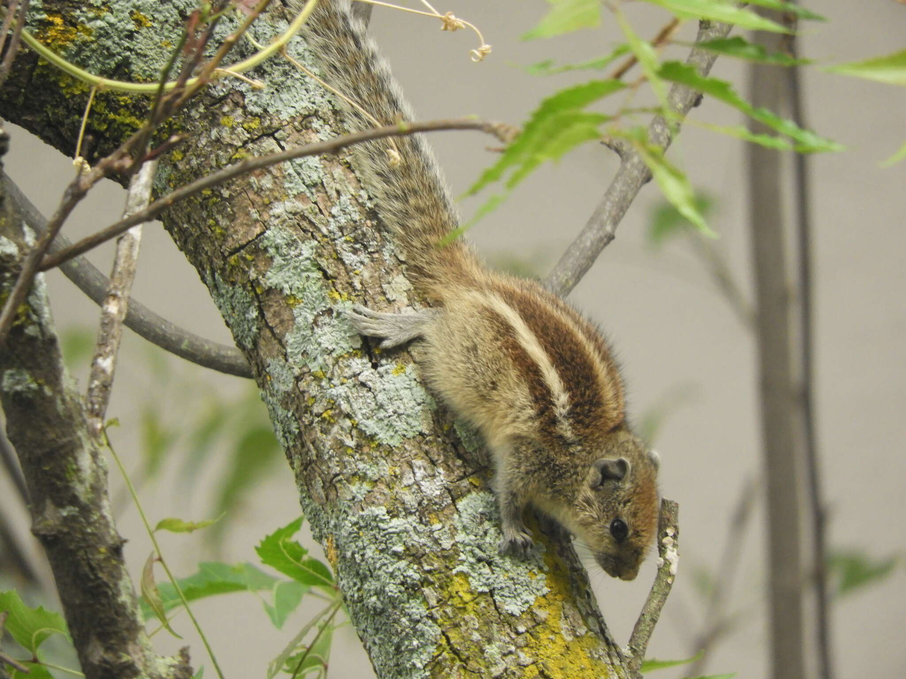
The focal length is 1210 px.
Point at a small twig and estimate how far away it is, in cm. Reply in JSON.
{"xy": [256, 165], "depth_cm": 43.8}
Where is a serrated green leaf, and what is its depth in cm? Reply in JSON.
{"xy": [745, 107], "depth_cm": 38.0}
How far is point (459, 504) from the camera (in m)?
0.65
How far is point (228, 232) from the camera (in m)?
0.67
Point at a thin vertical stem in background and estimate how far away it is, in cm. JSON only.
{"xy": [118, 302], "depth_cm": 51.8}
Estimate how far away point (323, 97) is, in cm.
71.7
